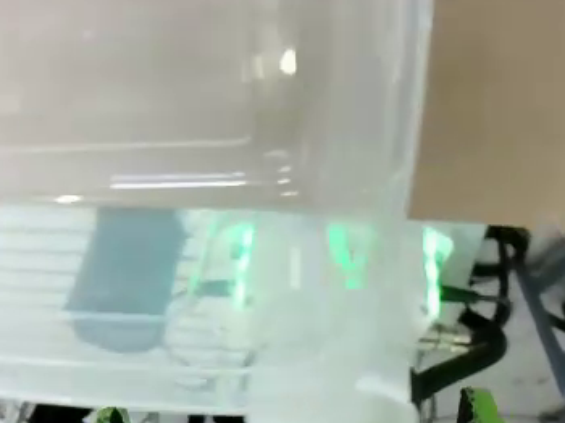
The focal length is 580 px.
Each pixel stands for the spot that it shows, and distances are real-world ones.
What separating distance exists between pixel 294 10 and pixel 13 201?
171 mm

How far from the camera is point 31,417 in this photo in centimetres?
74.9

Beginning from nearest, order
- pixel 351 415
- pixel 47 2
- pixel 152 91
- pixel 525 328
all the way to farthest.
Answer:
pixel 47 2
pixel 152 91
pixel 351 415
pixel 525 328

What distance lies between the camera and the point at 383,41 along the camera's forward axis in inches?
8.19

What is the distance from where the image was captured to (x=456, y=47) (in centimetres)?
20.7

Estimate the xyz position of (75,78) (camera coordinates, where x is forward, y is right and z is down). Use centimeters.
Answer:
(22.5, -8.4, -5.6)

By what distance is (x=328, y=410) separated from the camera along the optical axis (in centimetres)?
31.0

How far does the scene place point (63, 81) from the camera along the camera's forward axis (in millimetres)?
226

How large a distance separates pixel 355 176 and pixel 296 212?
0.115 ft

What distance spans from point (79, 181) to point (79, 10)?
0.089 metres

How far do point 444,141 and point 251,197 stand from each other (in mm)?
90

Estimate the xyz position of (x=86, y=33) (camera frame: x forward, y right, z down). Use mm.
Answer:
(210, -74, -70)

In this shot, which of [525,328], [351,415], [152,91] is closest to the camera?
[152,91]

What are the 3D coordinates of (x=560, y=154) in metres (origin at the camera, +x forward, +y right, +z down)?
(0.236, 0.121, -0.027)

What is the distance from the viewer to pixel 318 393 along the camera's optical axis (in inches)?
12.57

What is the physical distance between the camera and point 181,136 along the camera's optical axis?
0.244 meters

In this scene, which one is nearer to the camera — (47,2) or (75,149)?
(47,2)

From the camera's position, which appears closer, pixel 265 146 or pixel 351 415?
pixel 265 146

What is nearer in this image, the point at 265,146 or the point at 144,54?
the point at 144,54

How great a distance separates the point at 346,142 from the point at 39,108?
13.2 centimetres

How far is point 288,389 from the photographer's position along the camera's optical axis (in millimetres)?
325

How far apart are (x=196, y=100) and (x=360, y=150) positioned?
71 millimetres

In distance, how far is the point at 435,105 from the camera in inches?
8.91
